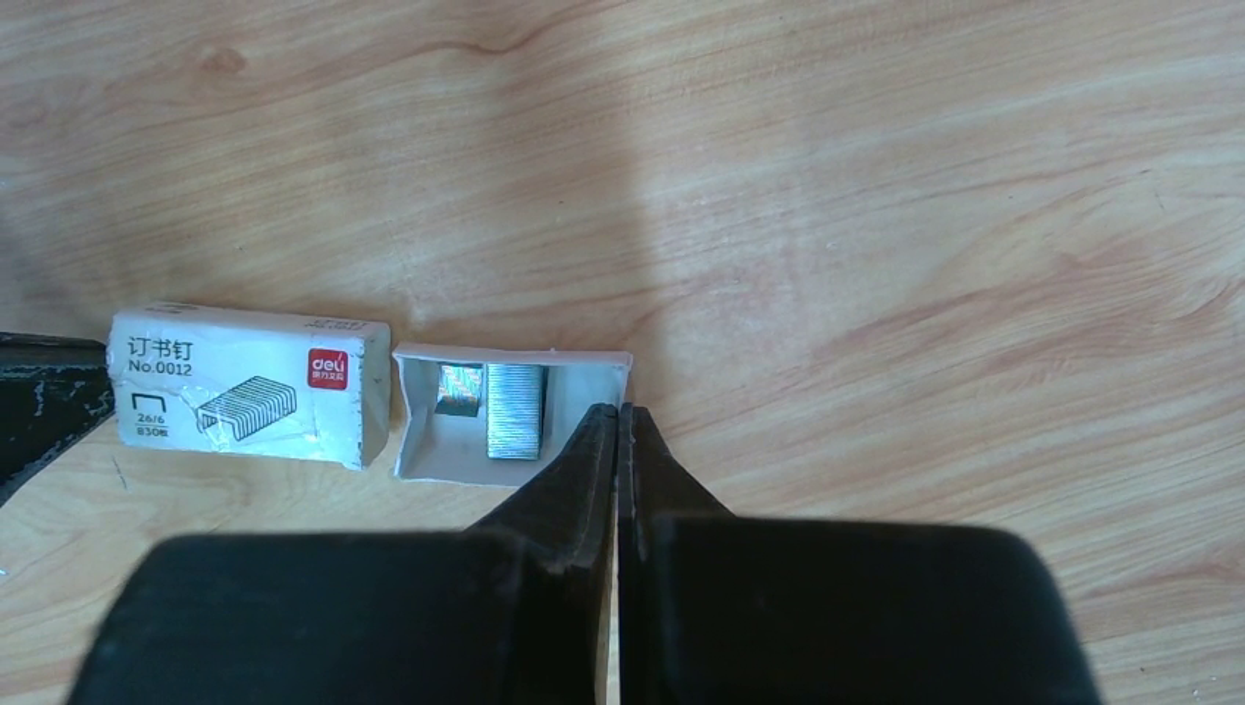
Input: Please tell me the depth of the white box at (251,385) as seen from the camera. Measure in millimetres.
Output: 134 mm, roughly.
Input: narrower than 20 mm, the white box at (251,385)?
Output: Nope
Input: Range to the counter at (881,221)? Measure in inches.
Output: 5.7 in or so.
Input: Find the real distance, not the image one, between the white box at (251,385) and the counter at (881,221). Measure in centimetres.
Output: That's roughly 14.5 cm.
